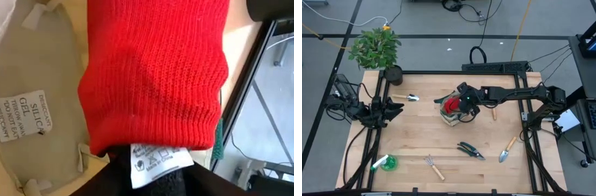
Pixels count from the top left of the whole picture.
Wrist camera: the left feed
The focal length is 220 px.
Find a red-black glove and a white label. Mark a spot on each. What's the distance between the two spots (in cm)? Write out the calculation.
Red-black glove: at (154, 68), depth: about 7.9 cm
White label: at (160, 163), depth: about 7.8 cm
Difference across the image: about 3.4 cm
Depth difference = 7.9 - 7.8 = 0.1 cm
Distance = sqrt(difference across the image^2 + depth difference^2) = sqrt(3.4^2 + 0.1^2) = 3.4 cm
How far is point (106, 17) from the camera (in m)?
0.094
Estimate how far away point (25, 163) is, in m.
0.198
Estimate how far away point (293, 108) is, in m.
3.034
